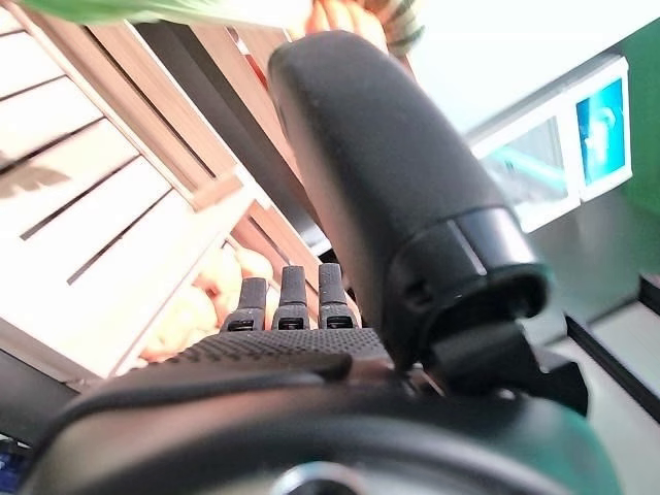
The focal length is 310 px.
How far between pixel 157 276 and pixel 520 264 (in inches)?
18.38

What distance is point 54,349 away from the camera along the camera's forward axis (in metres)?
0.288

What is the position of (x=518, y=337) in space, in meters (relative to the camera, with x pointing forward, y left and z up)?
(0.055, -0.034, -0.017)

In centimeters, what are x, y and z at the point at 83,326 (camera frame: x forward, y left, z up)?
(38.9, 30.1, -10.6)

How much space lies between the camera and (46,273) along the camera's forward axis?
0.376 metres

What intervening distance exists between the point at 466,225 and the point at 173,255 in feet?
1.590

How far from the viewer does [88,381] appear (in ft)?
1.041

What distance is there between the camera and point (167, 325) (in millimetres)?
396

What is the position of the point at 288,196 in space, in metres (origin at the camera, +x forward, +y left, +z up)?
(0.584, 0.068, 0.084)

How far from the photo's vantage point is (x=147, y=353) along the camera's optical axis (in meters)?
0.369

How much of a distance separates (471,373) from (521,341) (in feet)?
0.034

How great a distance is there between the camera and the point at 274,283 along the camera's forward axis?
24.83 inches

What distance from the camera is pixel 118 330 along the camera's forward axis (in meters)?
0.355

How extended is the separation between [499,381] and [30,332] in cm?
37.3

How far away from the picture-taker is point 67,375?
1.040ft

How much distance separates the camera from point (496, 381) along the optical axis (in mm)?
56
